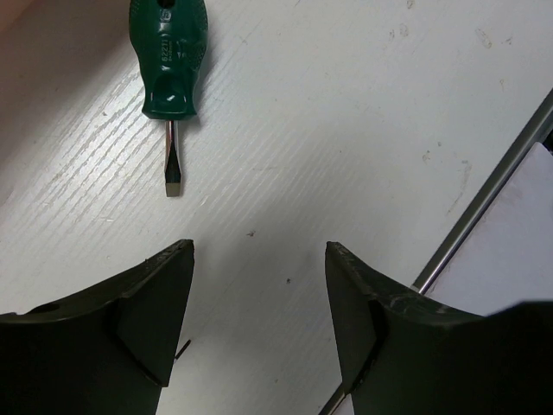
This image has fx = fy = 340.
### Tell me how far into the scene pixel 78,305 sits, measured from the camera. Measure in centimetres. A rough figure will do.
8 cm

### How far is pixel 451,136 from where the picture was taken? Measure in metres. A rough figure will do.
0.20 m

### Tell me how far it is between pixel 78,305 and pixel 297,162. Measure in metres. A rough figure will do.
0.13 m

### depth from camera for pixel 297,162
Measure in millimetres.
186 mm

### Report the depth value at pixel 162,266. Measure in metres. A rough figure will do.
0.11 m

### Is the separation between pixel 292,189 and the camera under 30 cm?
yes

